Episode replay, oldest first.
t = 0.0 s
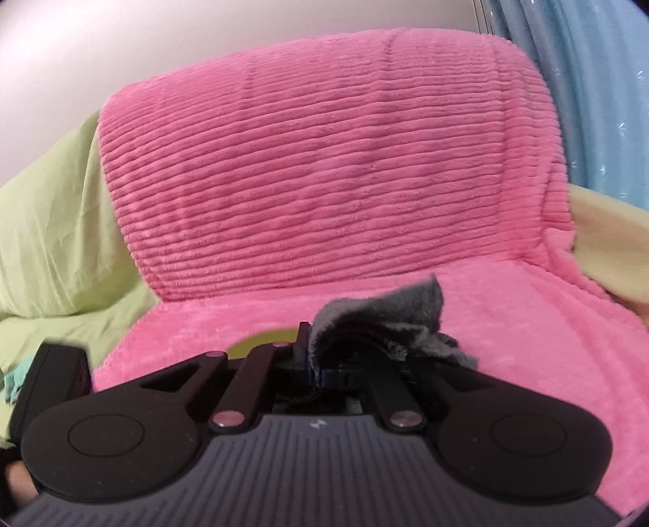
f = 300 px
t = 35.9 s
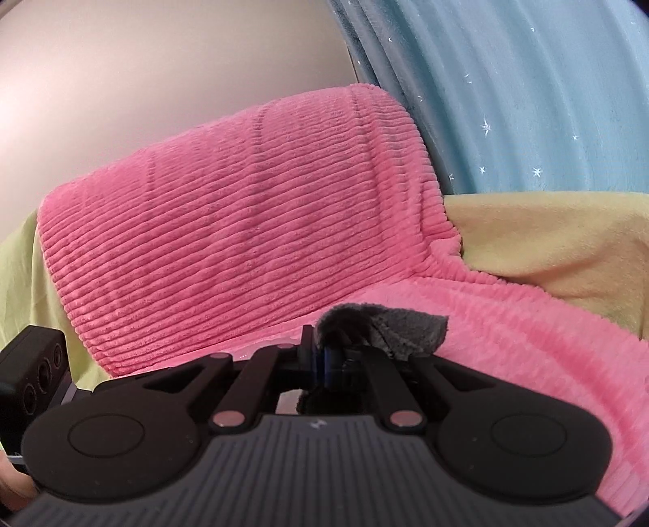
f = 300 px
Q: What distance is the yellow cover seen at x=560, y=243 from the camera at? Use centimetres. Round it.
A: about 31 cm
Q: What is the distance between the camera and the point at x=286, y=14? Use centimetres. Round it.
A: about 87 cm
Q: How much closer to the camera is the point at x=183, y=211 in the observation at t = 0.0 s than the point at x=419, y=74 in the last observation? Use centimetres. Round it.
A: 13 cm
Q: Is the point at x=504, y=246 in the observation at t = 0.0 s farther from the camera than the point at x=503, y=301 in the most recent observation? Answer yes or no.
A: yes
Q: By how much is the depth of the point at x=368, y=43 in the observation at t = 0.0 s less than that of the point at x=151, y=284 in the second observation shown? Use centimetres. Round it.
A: 9 cm
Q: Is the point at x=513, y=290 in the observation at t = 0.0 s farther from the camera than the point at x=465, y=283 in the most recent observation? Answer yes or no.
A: no
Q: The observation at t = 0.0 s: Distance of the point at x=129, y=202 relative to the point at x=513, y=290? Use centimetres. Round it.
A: about 68 cm
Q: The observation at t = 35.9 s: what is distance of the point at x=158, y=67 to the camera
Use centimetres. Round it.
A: about 79 cm
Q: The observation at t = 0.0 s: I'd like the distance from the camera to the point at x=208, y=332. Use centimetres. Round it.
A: about 45 cm
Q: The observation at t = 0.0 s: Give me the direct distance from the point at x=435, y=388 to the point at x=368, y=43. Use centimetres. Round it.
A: about 56 cm
